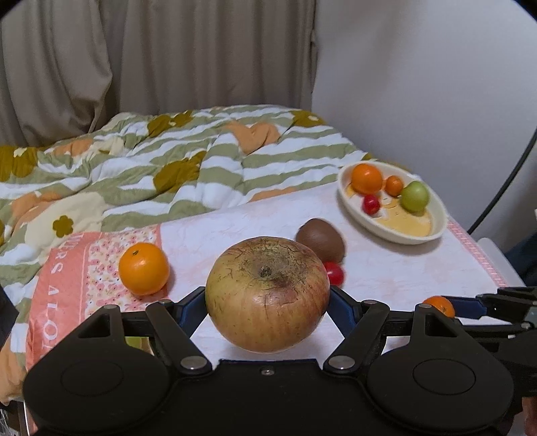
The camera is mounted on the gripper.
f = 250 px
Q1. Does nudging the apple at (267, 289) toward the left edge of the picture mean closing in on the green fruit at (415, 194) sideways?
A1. no

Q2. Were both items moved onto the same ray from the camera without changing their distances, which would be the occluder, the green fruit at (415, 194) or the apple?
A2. the apple

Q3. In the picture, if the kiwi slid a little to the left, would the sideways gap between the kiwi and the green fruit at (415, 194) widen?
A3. yes

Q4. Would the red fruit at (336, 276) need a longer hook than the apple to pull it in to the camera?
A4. yes

